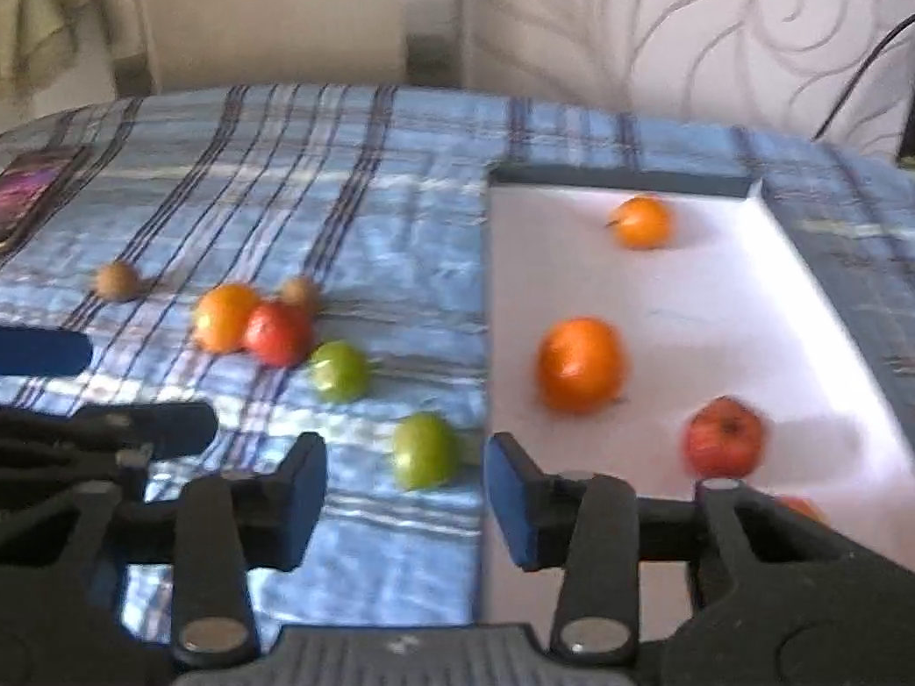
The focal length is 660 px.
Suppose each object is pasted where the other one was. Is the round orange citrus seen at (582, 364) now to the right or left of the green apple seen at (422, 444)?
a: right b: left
b
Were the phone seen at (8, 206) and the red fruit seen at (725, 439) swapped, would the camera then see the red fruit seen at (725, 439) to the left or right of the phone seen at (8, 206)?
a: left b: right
a
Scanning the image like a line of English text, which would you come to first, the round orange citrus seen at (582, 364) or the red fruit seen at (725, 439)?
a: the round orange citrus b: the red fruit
a
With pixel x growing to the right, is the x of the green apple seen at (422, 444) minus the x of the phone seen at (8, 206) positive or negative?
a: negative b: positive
b
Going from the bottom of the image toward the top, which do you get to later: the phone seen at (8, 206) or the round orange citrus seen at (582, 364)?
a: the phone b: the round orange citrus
a
